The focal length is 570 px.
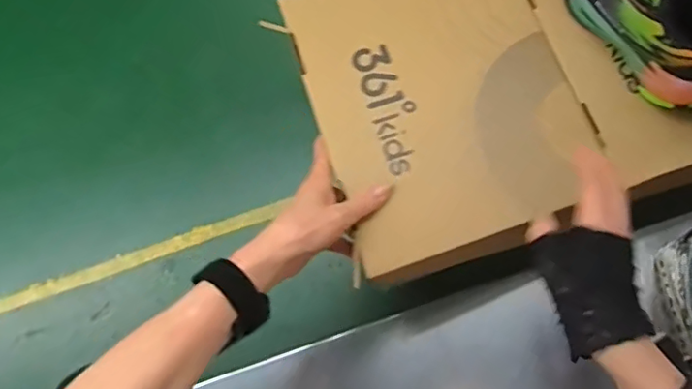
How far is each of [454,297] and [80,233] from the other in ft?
1.561

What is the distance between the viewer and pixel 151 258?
0.696 m

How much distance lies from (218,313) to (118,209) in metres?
0.390

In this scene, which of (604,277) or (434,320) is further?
(434,320)

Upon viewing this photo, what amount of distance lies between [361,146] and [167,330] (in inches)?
8.62

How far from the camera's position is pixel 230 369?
63.9 centimetres

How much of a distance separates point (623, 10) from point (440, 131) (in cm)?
19.9

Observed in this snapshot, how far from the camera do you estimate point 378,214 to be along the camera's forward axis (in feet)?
1.684

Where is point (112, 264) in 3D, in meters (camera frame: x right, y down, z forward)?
(-0.250, 0.076, 0.700)

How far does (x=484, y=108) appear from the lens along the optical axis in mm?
534

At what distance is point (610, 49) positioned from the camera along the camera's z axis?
519 millimetres

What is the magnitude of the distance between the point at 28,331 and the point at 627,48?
69.7 centimetres

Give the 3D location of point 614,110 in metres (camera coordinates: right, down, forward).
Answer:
(0.257, -0.080, 0.505)

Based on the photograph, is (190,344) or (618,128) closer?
(190,344)

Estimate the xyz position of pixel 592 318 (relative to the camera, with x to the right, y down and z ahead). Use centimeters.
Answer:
(16.7, 8.4, 36.6)

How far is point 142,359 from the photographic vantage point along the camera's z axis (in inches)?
16.18

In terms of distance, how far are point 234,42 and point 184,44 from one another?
0.066m

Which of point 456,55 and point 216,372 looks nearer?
point 456,55

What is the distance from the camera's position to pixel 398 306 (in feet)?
1.987

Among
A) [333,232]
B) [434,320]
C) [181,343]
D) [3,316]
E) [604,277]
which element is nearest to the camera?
[604,277]

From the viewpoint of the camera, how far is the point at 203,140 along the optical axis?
75.9cm

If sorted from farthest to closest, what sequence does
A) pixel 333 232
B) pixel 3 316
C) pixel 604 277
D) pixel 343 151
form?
pixel 3 316 > pixel 343 151 > pixel 333 232 > pixel 604 277

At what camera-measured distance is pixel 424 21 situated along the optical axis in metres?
0.560
